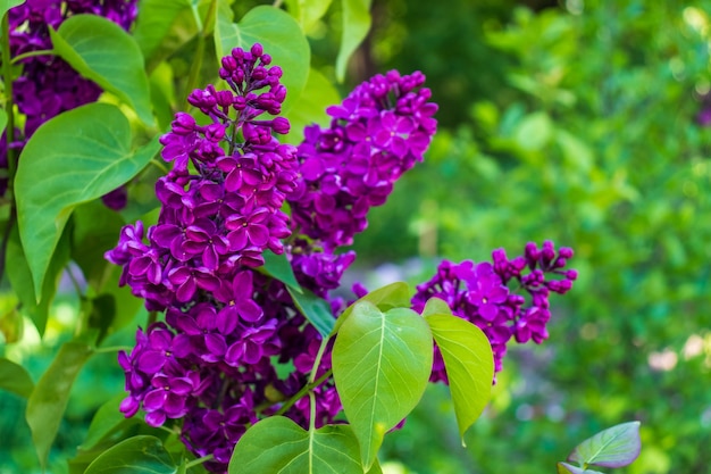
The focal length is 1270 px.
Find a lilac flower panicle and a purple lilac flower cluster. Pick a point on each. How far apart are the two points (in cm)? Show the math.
Lilac flower panicle: pixel (225, 269), depth: about 45.8 cm
Purple lilac flower cluster: pixel (498, 296), depth: about 49.7 cm
Offset in the image plane: about 10.4 cm
Depth offset = 49.7 - 45.8 = 3.9 cm
Total distance = sqrt(offset in the image plane^2 + depth offset^2) = sqrt(10.4^2 + 3.9^2) = 11.1 cm
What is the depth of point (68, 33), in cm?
54.1
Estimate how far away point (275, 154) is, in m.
0.45
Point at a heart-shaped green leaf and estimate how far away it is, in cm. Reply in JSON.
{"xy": [72, 174], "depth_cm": 51.7}
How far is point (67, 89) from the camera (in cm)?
56.7
